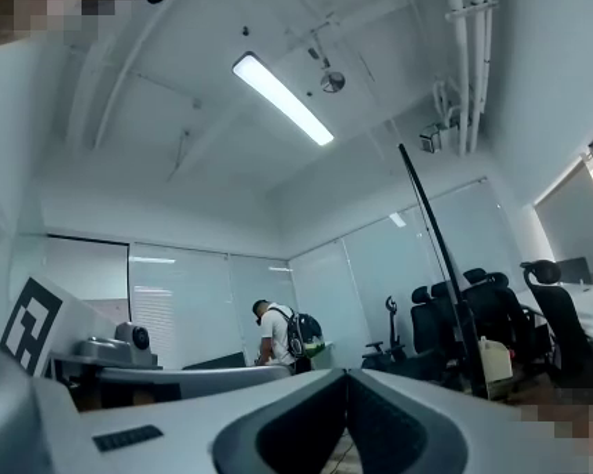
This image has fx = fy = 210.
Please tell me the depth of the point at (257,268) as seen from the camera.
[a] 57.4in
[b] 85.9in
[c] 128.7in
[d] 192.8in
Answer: [c]
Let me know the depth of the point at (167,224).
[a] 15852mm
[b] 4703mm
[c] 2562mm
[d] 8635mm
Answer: [c]
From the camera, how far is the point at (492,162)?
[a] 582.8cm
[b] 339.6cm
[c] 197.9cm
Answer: [c]
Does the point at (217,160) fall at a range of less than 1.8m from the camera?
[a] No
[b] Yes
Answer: [a]
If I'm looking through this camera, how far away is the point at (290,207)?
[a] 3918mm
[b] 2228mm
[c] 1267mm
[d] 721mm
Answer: [a]
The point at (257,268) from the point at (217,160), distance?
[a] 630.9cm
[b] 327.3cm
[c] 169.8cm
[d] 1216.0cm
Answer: [c]
